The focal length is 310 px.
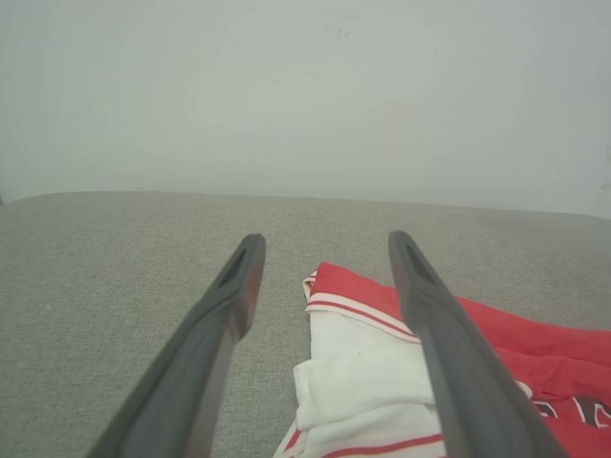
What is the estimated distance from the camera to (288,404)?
0.702 feet

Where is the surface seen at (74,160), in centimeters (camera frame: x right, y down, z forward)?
(-45.0, -13.5, 64.3)

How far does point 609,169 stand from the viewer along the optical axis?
692 millimetres

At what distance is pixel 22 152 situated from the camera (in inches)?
24.88

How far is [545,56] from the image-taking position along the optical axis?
22.05 inches

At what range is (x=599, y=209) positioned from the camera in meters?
0.750

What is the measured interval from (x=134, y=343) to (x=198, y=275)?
0.267 ft

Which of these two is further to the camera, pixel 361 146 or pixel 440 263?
pixel 361 146

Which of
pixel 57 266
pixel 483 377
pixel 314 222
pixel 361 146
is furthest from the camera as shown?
pixel 361 146

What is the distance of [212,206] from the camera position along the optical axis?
455 millimetres

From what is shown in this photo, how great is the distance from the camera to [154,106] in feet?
1.952

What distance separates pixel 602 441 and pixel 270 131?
0.616 meters

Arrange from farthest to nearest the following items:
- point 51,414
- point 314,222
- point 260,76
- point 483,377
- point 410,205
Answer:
1. point 260,76
2. point 410,205
3. point 314,222
4. point 51,414
5. point 483,377

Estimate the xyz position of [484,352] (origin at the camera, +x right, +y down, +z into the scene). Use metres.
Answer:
(0.036, 0.025, 0.060)

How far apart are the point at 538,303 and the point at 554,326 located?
4.8 centimetres

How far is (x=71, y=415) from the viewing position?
20.2cm

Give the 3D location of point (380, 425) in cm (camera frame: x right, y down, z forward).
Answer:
(4.5, 11.8, 18.4)

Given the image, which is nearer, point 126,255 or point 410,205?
point 126,255

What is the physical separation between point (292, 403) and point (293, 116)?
0.521 metres

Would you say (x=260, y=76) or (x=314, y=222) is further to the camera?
(x=260, y=76)

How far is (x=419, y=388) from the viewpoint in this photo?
0.195 metres

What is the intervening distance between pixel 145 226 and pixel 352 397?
1.028 feet

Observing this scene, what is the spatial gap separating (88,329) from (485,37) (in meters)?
0.739
